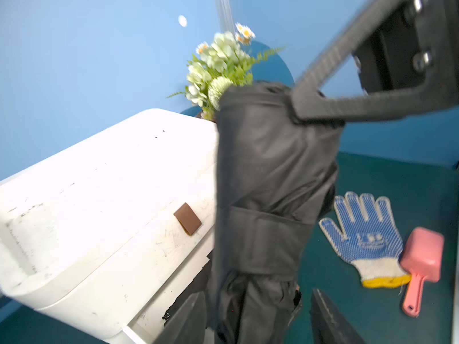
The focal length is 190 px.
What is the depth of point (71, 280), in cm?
14.8
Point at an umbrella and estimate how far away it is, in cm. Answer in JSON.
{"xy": [269, 185], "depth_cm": 9.5}
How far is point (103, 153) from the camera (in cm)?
29.2
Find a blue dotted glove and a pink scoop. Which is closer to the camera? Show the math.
Blue dotted glove: at (365, 235), depth ≈ 37.6 cm
Pink scoop: at (420, 261), depth ≈ 30.1 cm
Comparison: 30.1 < 37.6
Closer: pink scoop
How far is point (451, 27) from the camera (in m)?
0.077
